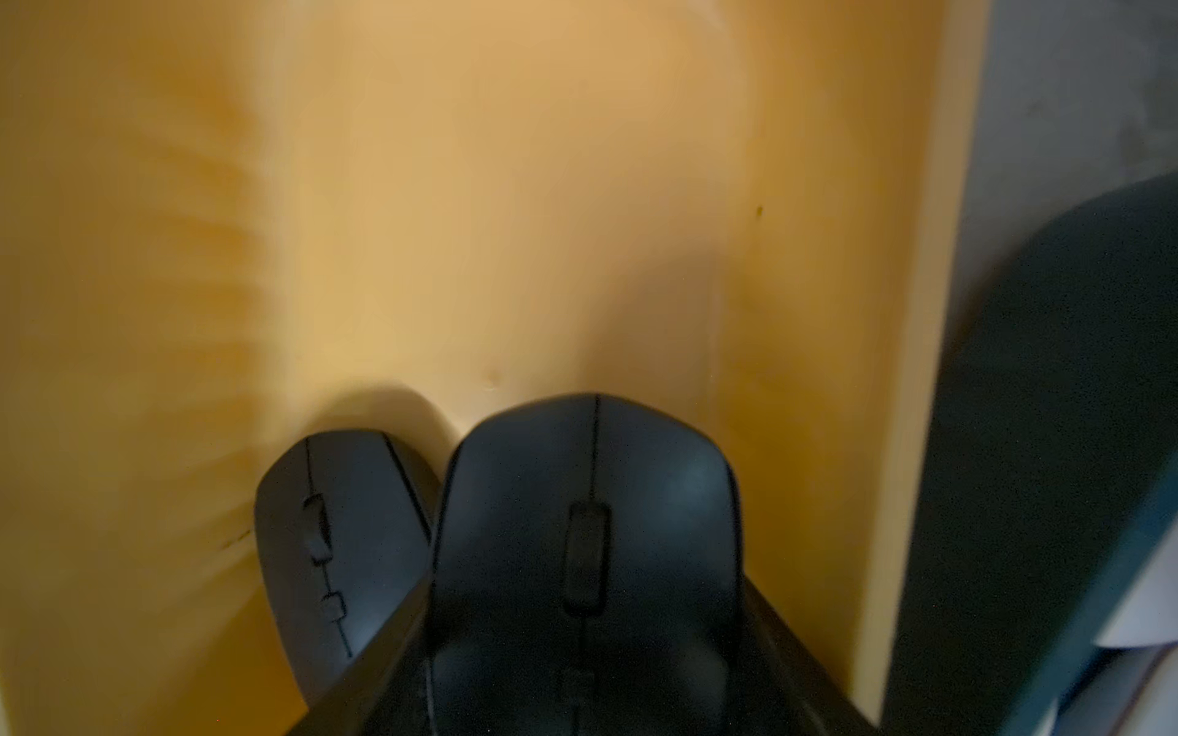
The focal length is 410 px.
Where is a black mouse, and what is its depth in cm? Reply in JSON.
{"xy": [583, 619], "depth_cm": 6.9}
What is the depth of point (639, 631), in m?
0.069
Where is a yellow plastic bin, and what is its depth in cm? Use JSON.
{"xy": [402, 216], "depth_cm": 12.6}
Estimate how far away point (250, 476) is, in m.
0.137
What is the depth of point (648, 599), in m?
0.070
